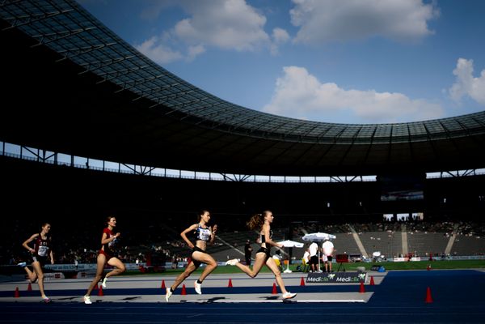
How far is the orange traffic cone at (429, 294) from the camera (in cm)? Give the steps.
Opposite edges: (429, 286), (428, 303)
Physical size: about 37.0 cm
Size in the image = sqrt((429 - 428)^2 + (303 - 286)^2) = 17 px
Focal length: about 510 px
Distance = focal length * physical size / size in the image = 510 * 37.0 / 17 = 1110.0 cm
